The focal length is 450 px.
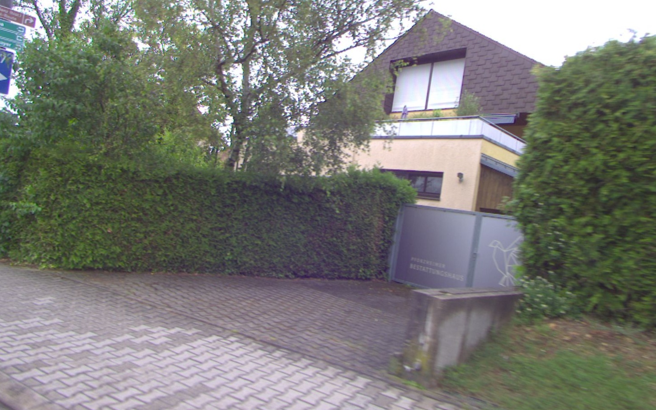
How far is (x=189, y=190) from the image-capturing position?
7.79m

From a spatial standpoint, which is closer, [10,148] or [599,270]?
[599,270]

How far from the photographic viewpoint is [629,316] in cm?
450

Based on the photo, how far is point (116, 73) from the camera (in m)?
7.13

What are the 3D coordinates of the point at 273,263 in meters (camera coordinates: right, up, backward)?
(-1.08, -1.11, -8.83)

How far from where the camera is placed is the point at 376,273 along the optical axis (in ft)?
34.0

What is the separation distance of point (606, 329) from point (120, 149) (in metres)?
7.11

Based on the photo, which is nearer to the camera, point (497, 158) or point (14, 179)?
point (14, 179)

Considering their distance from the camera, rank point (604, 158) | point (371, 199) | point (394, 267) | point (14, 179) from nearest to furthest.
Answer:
point (604, 158)
point (14, 179)
point (371, 199)
point (394, 267)

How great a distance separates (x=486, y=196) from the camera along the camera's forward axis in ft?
38.2

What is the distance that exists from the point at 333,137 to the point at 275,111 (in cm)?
118

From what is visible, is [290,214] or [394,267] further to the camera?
[394,267]

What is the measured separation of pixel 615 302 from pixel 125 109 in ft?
23.7

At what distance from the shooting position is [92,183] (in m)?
7.00

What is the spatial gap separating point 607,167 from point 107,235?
6.89 metres

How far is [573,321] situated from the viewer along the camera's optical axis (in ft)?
15.0

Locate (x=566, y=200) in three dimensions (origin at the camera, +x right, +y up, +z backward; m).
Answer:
(2.47, 0.05, -4.63)

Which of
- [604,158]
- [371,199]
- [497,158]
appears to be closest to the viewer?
[604,158]

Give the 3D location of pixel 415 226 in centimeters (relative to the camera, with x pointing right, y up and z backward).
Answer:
(204, -48, -1034)

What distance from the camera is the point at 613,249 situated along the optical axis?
177 inches

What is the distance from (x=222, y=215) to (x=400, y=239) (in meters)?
4.43

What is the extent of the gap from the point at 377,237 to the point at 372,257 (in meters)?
0.48

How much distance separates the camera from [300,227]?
903cm
